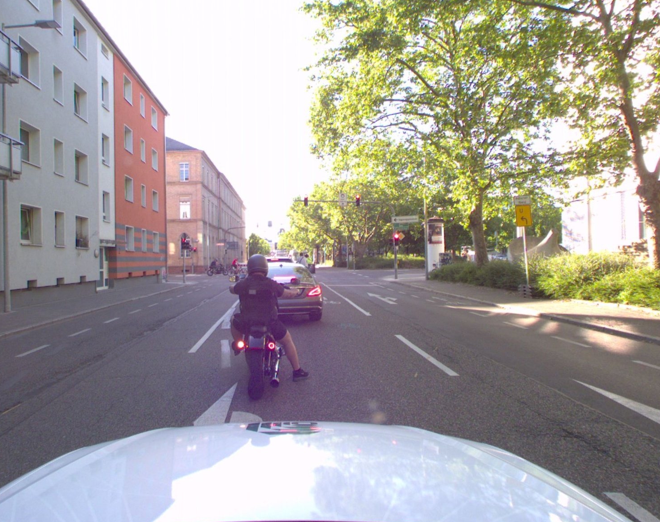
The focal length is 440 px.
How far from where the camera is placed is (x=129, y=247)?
2360 cm

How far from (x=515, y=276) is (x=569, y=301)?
10.7 feet

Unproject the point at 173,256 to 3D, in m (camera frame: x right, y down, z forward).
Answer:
(-17.68, -0.53, 46.78)

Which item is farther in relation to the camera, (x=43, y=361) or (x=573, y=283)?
(x=573, y=283)

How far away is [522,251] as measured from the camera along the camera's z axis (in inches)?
761

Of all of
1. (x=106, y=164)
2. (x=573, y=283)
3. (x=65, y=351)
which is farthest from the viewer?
(x=106, y=164)

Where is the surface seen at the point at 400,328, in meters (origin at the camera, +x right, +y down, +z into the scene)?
(1.43, 1.41, 9.59)

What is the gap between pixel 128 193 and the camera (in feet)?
77.3

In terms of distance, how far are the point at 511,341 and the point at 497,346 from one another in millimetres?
804

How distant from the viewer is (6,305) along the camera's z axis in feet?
39.1

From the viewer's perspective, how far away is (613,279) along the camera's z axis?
1301 centimetres

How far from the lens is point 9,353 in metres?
7.16

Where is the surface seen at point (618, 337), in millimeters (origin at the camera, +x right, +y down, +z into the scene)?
(5376, 1433, 9096)

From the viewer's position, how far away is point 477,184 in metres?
21.8

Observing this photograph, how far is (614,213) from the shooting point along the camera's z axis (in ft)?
103

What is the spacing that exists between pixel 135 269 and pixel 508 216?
19941mm

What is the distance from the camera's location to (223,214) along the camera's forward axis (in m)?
62.8

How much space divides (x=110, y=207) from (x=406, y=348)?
18.3 metres

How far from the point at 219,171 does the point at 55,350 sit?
175ft

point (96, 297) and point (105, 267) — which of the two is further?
point (105, 267)

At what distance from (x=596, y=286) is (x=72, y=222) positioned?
18.2 m

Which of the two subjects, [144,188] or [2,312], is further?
[144,188]

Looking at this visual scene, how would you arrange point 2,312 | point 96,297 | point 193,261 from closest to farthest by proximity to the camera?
point 2,312
point 96,297
point 193,261
